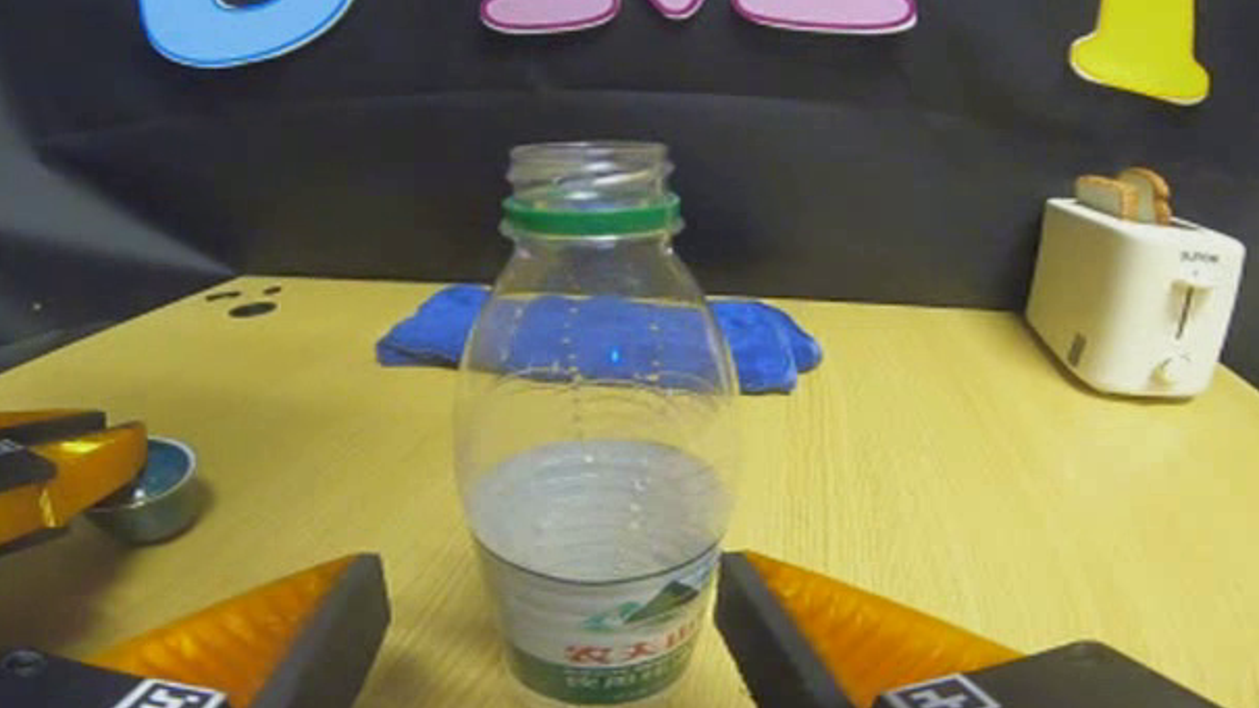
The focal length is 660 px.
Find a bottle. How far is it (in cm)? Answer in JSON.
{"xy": [598, 444], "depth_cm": 13.7}
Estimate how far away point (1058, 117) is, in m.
0.450
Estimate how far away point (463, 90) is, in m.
0.588
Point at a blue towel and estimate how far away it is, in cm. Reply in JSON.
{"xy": [579, 330], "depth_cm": 13.1}
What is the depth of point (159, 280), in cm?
79.3
